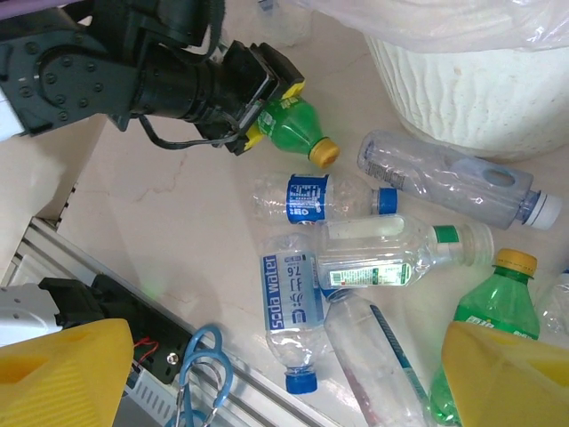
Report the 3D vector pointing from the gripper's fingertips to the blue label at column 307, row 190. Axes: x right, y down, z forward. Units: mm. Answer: (24, -57, 272)
